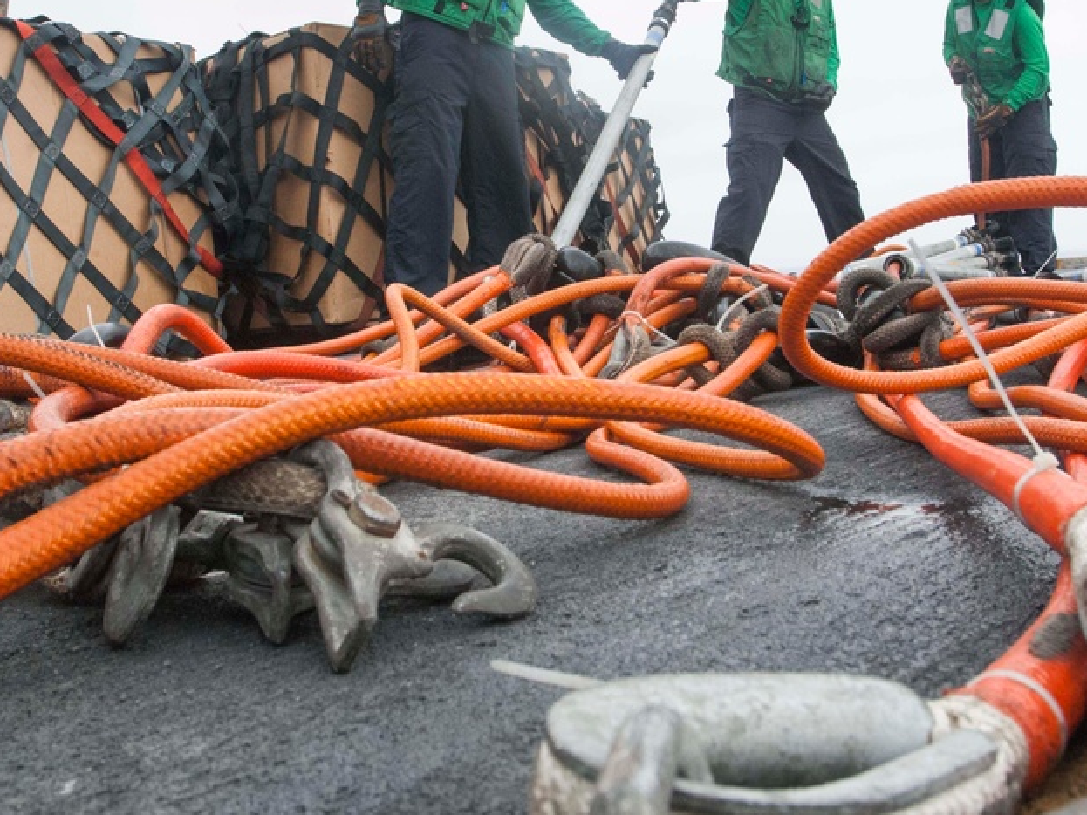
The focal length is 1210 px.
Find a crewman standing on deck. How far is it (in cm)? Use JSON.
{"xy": [466, 32], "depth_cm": 381.5}
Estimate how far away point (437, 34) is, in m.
3.781
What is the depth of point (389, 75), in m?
3.903
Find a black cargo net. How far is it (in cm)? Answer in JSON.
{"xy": [323, 180], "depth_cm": 372.1}
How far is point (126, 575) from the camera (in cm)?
127.3
